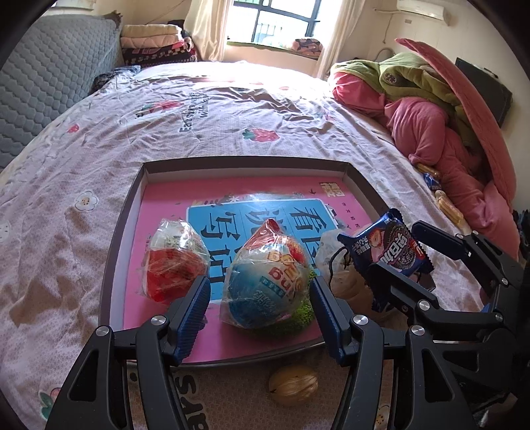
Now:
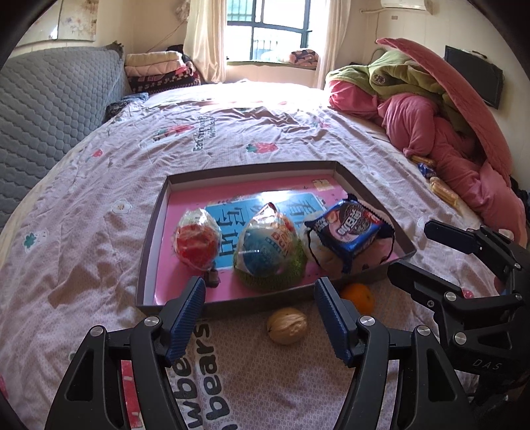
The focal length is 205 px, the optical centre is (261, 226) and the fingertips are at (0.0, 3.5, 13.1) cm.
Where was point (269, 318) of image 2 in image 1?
[273, 378]
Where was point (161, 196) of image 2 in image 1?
[134, 188]
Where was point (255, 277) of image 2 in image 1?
[250, 328]
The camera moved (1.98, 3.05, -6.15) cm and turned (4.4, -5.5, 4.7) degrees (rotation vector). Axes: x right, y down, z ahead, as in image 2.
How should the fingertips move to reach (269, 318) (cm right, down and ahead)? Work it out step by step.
Match in image 1: (273, 378)
Lens distortion: too large to triangulate
Depth by eye ≈ 16.1 cm
Right of the camera ≈ 0.7 cm
Down from the camera ≈ 7.7 cm
From the fingertips = (right, down, depth) - fingertips = (0.7, 7.7, 16.1) - (0.0, 3.5, 13.1) = (0.7, 4.2, 3.0) cm
Would the fingertips close on that exact spot? no
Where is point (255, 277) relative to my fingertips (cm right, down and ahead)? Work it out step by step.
Match in image 1: (250, 328)
Lens distortion: too large to triangulate
Depth by eye ≈ 17.9 cm
Right of the camera = (x - centre x) · depth / focal length = (255 - 261) · 17.9 / 205 = -0.5 cm
Down from the camera = (y - centre y) · depth / focal length = (277 - 226) · 17.9 / 205 = 4.5 cm
From the fingertips = (right, down, depth) - fingertips = (-0.5, 4.5, 17.9) - (0.0, 3.5, 13.1) = (-0.5, 1.0, 4.8) cm
Would the fingertips close on that exact spot? no
